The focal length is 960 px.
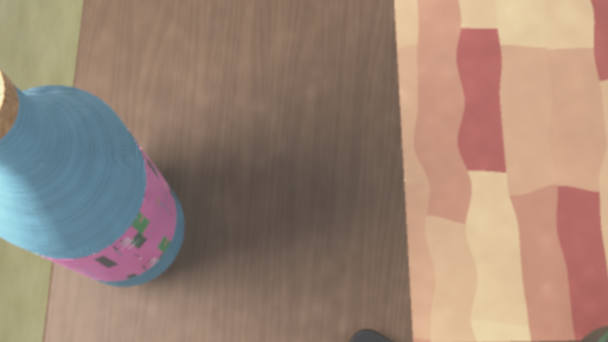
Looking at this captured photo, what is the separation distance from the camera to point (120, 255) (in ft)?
1.582

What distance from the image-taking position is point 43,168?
1.220 ft

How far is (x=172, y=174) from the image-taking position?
24.10 inches

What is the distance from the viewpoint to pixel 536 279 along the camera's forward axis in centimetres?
59.8

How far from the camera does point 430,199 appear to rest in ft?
1.997

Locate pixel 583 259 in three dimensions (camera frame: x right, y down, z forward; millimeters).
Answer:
(172, 55, 601)

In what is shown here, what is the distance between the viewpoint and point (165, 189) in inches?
20.80

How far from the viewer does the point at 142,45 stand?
2.068ft

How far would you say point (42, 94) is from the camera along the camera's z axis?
39.8cm

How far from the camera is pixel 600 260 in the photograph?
1.971ft
